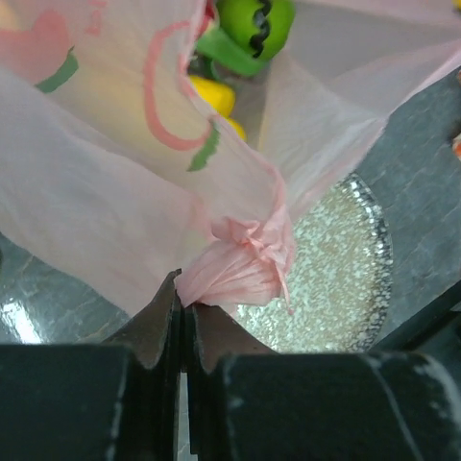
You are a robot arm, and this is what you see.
Input: sideways move needed to align with the green ball seen at column 257, row 24 in inches? Round it.
Output: 3 to the right
Input: Fingertips to the glitter plate seen at column 339, row 282, what's the distance in inches? Round it. Digits only.
Output: 13
Input: How much more must the gripper move forward for its fingers to be level with the green ball seen at column 257, row 24 in inches? Round it. Digits only.
Output: 12
